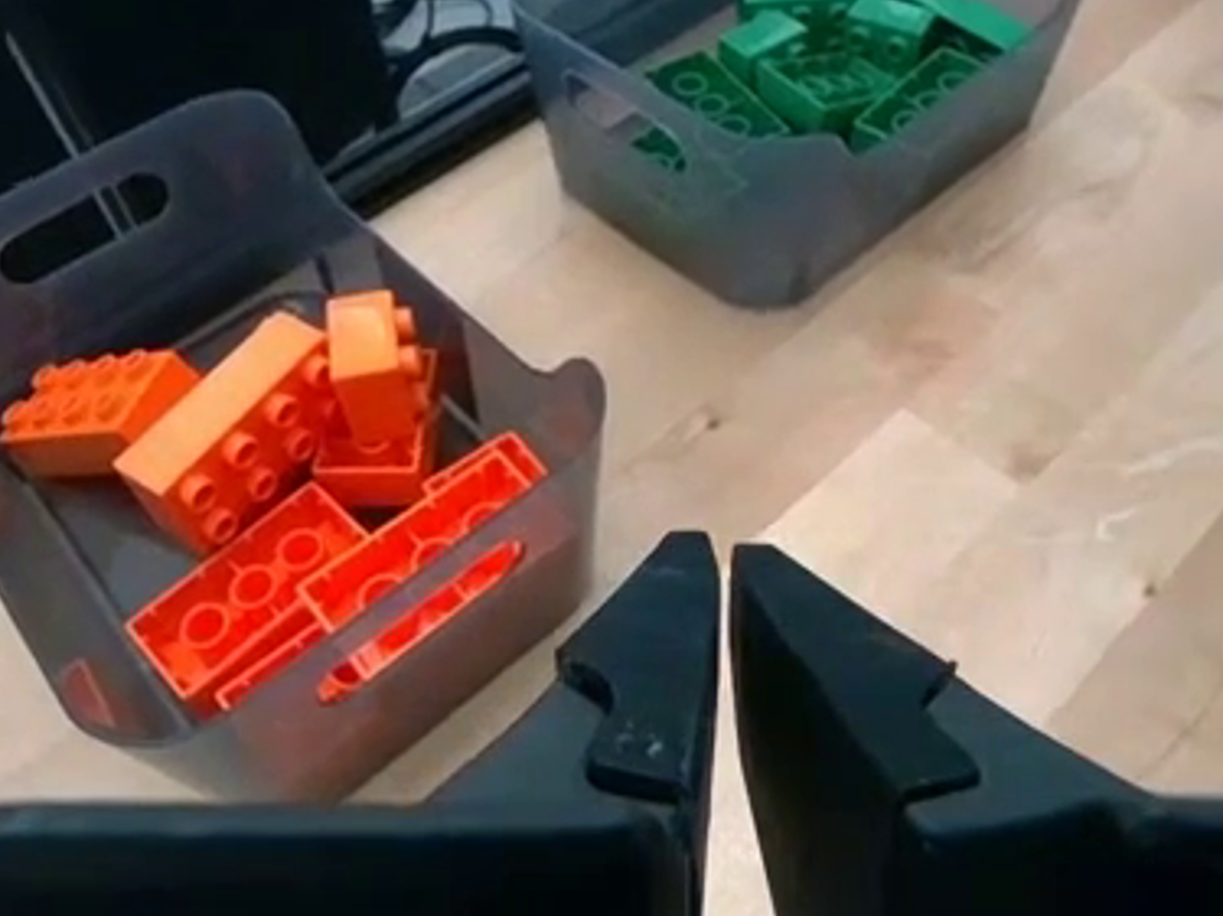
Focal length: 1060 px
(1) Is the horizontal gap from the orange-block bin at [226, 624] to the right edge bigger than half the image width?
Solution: Yes.
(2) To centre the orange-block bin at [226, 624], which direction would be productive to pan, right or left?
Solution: Left.
